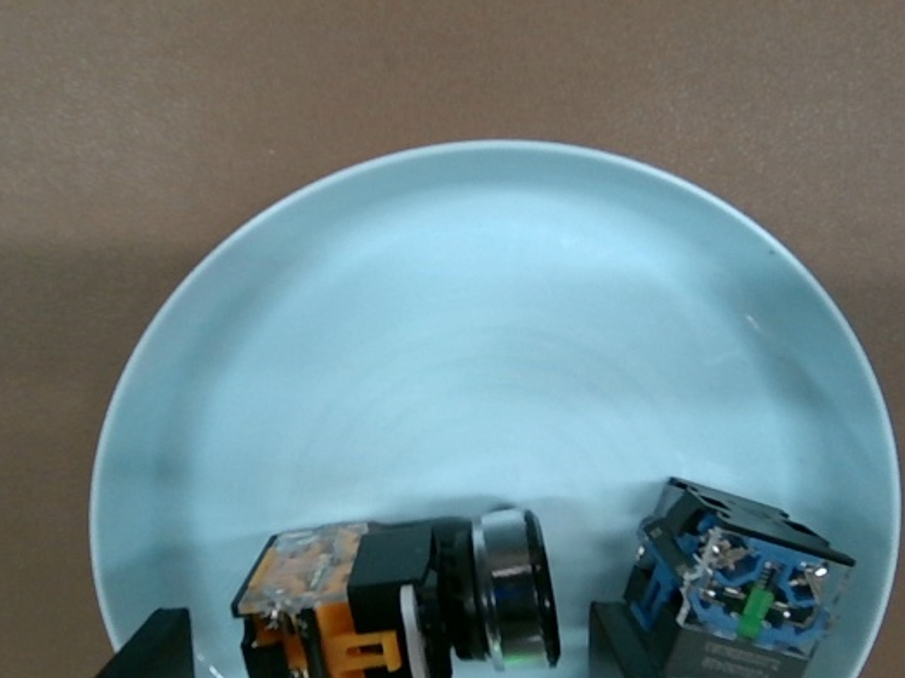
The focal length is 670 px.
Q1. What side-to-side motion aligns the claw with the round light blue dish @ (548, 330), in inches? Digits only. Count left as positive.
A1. -1.4

